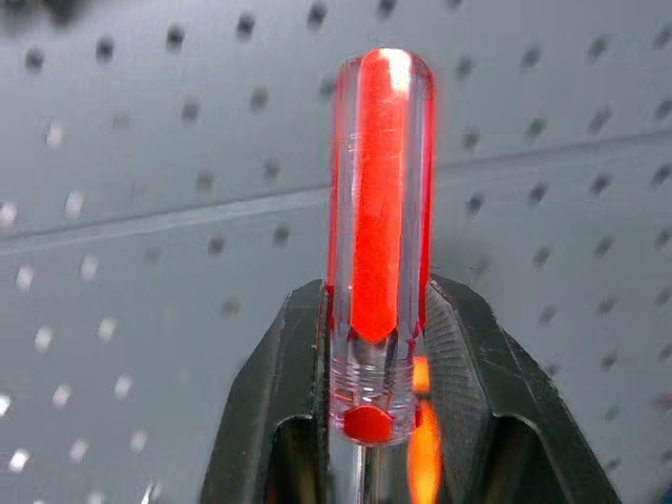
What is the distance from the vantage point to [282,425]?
61 millimetres

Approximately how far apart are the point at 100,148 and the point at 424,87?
12.0 cm

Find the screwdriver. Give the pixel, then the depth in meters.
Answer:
[376, 252], 0.090 meters

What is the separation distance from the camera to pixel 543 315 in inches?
6.77

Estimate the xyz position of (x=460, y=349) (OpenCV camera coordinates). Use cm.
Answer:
(2.2, 1.7, 7.3)

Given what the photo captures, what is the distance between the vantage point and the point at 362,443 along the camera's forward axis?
0.097 meters

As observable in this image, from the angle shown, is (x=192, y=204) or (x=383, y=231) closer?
(x=383, y=231)

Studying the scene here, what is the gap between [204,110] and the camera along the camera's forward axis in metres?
0.148

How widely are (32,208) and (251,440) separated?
0.144 m

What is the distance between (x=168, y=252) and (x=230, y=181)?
0.036m

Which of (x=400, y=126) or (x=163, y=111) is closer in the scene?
(x=400, y=126)

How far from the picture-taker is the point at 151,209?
0.154 m

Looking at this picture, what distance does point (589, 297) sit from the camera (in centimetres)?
17.2

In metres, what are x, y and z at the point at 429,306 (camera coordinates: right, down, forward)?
(0.021, 0.012, 0.094)

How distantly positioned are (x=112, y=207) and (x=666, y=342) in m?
0.231

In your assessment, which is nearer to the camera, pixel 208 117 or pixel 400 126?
pixel 400 126

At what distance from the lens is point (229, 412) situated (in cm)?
6.3

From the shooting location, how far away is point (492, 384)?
6.4 centimetres
